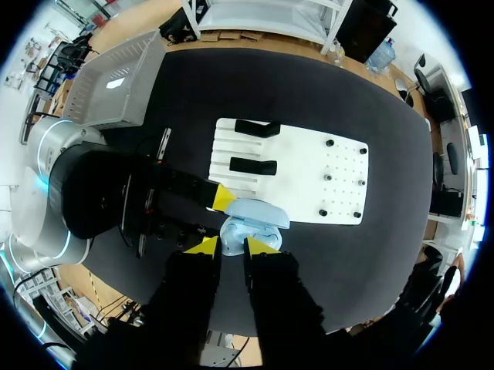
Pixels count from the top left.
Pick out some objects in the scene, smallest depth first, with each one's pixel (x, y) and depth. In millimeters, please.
1. black plastic part: [272, 129]; 229 mm
2. black plastic part: [267, 167]; 230 mm
3. white pegboard tray: [320, 177]; 252 mm

